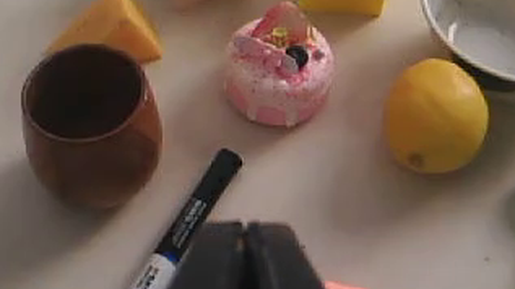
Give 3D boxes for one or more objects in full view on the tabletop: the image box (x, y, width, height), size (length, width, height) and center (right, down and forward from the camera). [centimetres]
yellow ball: [383, 58, 106, 116]; [5.2, 5.2, 6.1]; [9.9, -0.7, 46.7] cm
pink toy cake: [224, 2, 111, 125]; [6.0, 5.6, 5.6]; [1.3, -4.0, 48.8] cm
brown cup: [21, 45, 141, 163]; [7.4, 6.7, 8.4]; [-9.0, -0.4, 44.4] cm

